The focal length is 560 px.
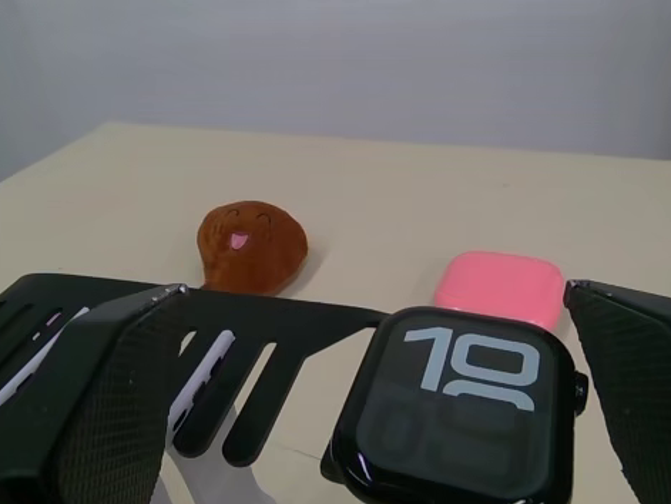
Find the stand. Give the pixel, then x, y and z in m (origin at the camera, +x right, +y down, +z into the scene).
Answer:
[136,329], at (-0.028, 0.011, 0.077)

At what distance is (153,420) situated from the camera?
8.2 centimetres

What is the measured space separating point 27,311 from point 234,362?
5.5 cm

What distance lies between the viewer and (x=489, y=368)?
95mm

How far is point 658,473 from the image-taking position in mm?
77

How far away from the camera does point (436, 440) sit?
8.4 centimetres

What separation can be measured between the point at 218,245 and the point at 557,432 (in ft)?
1.145

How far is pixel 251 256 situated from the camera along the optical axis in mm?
404

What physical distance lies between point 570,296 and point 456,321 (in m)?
0.021

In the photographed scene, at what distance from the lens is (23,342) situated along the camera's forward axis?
12.8 cm

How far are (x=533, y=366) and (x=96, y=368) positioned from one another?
6.8cm

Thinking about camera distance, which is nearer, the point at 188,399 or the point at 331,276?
the point at 188,399

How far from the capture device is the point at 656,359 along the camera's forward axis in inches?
3.02

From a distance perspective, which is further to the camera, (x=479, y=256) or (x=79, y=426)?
(x=479, y=256)

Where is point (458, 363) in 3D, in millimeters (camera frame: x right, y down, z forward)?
(21, 19, 96)

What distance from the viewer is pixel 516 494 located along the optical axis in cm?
7.7

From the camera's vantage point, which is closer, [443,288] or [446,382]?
[446,382]

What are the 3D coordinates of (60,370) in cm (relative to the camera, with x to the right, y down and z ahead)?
(-3.3, 1.4, 6.6)
